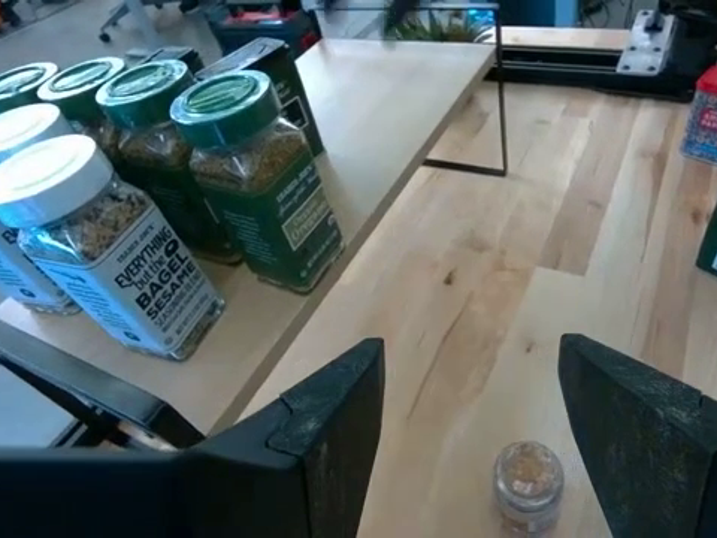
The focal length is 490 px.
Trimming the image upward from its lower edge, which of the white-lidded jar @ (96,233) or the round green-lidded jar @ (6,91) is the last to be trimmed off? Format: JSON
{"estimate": "the round green-lidded jar"}

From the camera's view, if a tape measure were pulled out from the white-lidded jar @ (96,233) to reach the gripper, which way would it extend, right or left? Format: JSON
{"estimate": "right"}

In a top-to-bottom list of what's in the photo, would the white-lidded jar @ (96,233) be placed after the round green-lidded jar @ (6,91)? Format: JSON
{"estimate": "yes"}

